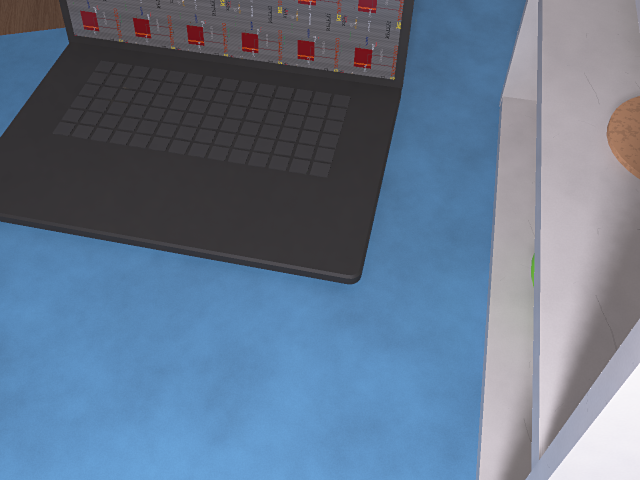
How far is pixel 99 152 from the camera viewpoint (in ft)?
2.04

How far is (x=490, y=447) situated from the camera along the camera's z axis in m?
0.45

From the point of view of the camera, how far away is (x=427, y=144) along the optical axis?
25.39 inches

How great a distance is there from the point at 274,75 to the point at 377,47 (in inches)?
4.31

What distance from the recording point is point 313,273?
1.779 ft

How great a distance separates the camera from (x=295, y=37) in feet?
2.18

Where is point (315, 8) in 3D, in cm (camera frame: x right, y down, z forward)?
(-0.4, -21.8, 63.9)

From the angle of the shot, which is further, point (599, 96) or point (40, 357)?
point (40, 357)

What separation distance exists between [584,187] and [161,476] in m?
0.32

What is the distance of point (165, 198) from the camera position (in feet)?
1.93

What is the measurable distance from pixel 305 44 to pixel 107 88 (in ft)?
0.66

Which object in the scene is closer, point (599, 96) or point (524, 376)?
point (599, 96)

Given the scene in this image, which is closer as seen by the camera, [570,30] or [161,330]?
[570,30]

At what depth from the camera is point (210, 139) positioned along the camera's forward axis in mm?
630

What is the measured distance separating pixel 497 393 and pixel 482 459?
5.0 centimetres

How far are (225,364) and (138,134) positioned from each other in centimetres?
25.3

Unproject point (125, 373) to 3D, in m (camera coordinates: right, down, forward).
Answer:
(-0.143, 0.098, 0.498)

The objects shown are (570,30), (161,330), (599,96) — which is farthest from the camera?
(161,330)

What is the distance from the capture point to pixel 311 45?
66.6 centimetres

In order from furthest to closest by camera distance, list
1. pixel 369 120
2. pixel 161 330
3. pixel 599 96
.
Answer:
pixel 369 120 → pixel 161 330 → pixel 599 96

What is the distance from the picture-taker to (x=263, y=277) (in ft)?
1.81

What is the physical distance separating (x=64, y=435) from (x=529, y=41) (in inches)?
19.86

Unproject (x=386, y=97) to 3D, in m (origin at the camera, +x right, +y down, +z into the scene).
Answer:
(0.065, -0.140, 0.668)
